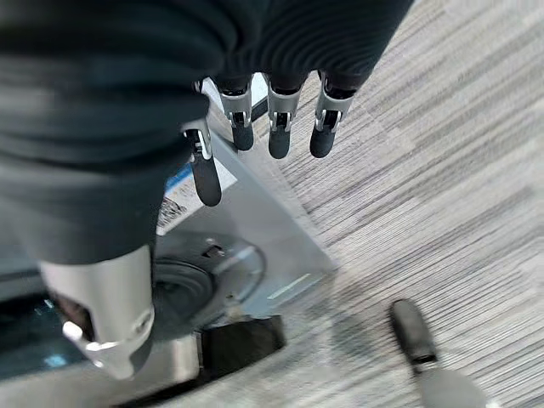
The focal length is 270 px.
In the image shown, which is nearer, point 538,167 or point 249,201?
point 249,201

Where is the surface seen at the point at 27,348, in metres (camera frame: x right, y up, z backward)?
(-0.196, -0.111, -0.225)

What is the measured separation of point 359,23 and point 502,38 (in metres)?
0.831

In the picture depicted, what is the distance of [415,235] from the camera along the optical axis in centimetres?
59.6

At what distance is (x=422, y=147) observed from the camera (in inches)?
24.23

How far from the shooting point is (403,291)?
1.953ft

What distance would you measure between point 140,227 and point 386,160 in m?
0.670

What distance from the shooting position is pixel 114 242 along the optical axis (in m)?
0.069

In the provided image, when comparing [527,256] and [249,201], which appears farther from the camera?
[527,256]

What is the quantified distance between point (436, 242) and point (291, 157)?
0.397m

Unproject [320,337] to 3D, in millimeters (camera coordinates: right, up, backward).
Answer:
(146, -290, -646)

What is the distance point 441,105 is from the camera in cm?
61.8

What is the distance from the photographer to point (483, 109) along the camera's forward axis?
23.15 inches

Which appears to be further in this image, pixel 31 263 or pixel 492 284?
pixel 492 284

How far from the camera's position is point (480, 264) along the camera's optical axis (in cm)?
55.6

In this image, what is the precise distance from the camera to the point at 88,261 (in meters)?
0.069

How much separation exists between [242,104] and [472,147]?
0.653m

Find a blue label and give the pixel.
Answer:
(183, 189)
